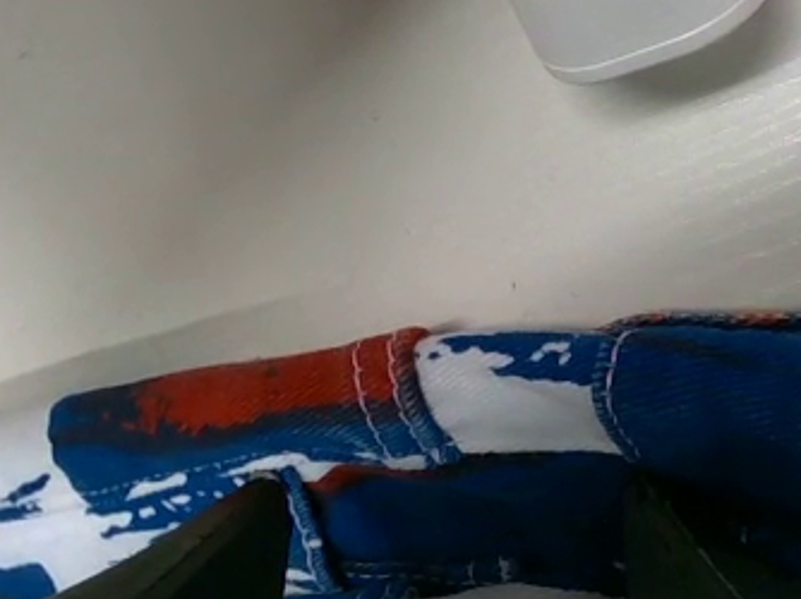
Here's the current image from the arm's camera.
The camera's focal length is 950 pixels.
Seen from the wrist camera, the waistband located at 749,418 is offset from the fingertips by 4 centimeters right.
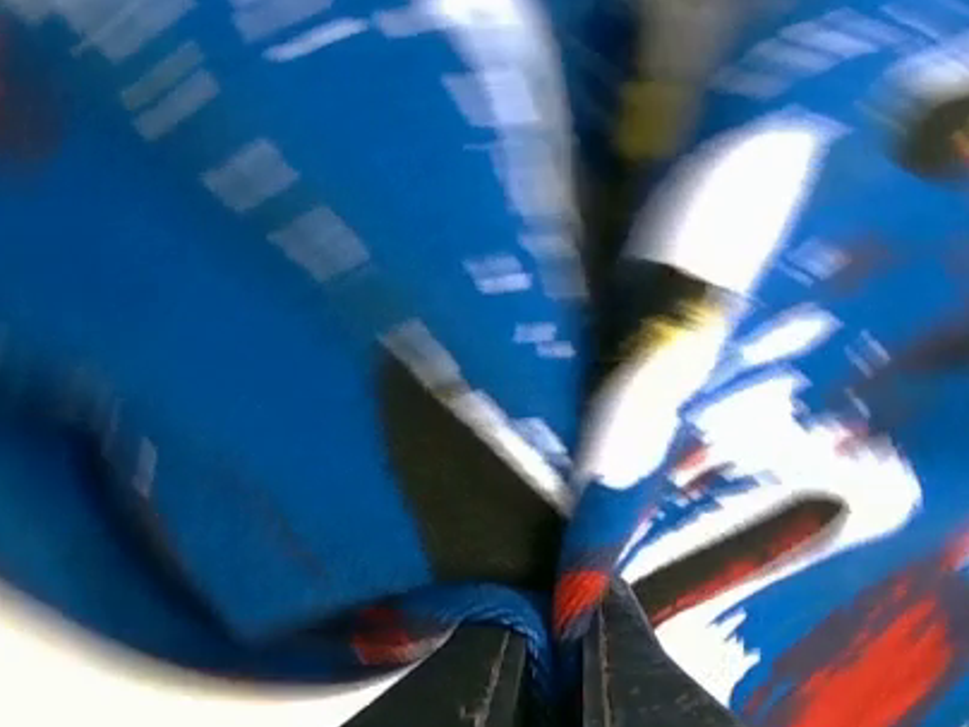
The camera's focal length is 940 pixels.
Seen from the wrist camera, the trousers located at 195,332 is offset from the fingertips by 5 centimeters left.
